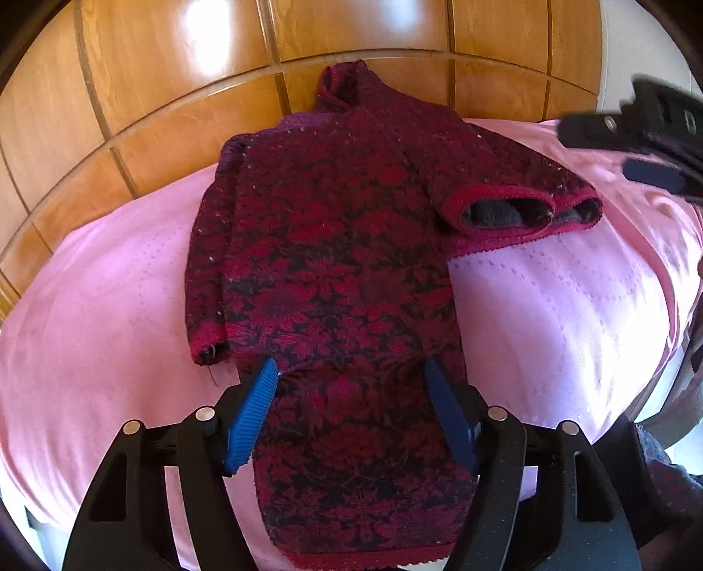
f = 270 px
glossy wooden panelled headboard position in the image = <220, 79>
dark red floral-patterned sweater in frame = yes
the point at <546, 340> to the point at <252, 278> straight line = 17 cm
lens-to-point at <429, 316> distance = 12 cm
